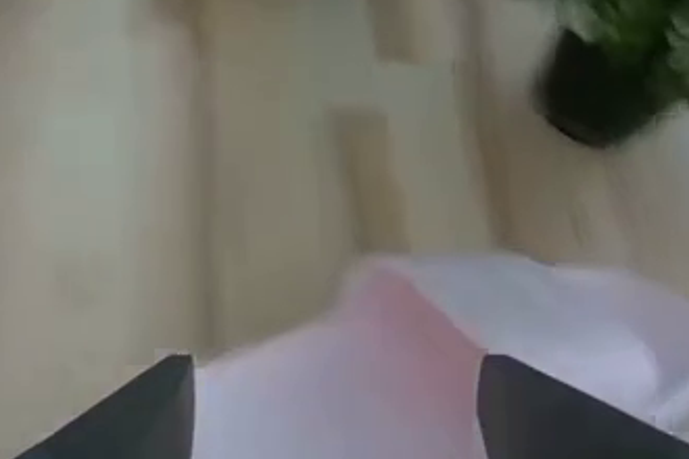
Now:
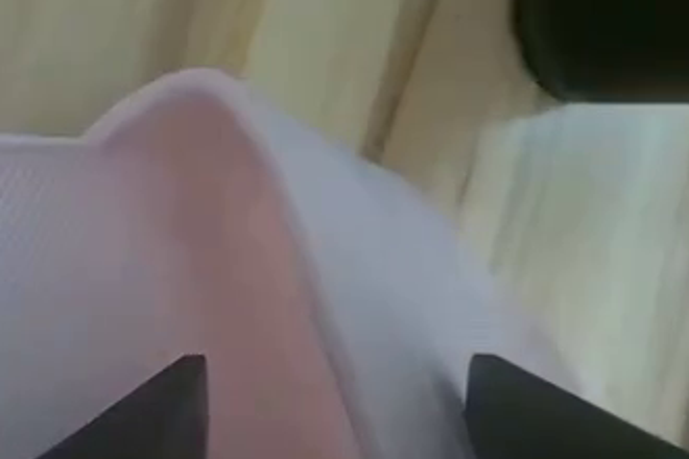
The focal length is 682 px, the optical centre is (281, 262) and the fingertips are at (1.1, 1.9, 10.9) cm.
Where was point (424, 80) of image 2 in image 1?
[512, 185]
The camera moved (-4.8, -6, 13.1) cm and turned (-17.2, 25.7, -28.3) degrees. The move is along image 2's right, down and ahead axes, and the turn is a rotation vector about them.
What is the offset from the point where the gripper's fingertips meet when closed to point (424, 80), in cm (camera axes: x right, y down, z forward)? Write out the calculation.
Match in image 1: (512, 185)
Lens distortion: small
Corrected for the turn = (512, 185) rotated by (17.2, -25.7, 28.3) degrees = (272, 28)
Shift in x = 272 - 424 = -152 px
Pixels from centre = 272 - 281 = -9 px
Depth = (focal length × move right - pixels from centre × move ahead) / shift = (682 × (-4.8) - (-9) × 13.1) / (-152) = (-3273.6 - (-117.9)) / (-152) = -3155.7 / (-152) = 20.8 cm
Right of the camera = (x - centre x) × depth / focal length = (424 - 281) × 20.8 / 682 = 4.4 cm
Down from the camera = (y - centre y) × depth / focal length = (80 - 262) × 20.8 / 682 = -5.6 cm
Offset = (right, down, depth) - fingertips = (4.4, -5.6, 20.8) - (1.1, 1.9, 10.9) = (3.3, -7.5, 9.9) cm
Is that point where the fingertips would close? no
